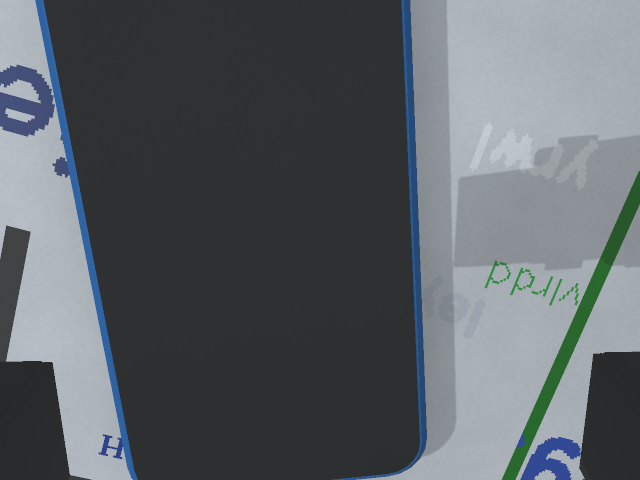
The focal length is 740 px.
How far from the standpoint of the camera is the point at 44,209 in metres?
0.159

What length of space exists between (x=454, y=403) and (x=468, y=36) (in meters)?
0.086

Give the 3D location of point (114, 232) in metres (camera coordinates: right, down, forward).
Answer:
(-0.042, -0.002, 0.153)

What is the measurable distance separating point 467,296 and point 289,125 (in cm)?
5.9

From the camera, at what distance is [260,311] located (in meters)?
0.160

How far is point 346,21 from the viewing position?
0.464ft

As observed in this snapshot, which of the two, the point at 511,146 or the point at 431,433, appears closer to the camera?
the point at 511,146

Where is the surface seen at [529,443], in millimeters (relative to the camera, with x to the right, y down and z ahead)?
(52, 51, 184)

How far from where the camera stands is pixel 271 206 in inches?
6.01

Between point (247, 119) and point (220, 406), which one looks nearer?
point (247, 119)

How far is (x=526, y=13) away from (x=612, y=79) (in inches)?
0.94

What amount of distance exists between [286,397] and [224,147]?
0.192 feet

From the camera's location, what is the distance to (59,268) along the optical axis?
163mm

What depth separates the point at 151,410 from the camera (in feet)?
0.547

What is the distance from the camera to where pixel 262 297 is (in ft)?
0.522

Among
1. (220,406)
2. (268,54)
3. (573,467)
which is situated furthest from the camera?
(573,467)

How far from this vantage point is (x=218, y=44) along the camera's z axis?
14.2 cm
